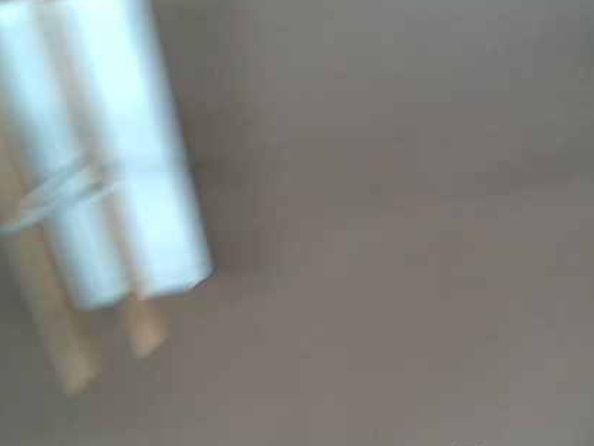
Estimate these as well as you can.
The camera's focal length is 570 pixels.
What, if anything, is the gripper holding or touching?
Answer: Unclear from this photo
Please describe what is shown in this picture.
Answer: The blurred picture shows a white object and two tan, stick-like pieces with a pale band across them at the left, against a plain brownish-grey background.
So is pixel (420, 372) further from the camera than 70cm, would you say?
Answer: no
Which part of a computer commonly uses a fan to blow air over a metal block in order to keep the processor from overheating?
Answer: The CPU cooler
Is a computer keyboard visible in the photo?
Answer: No, there is no keyboard visible in the photo.
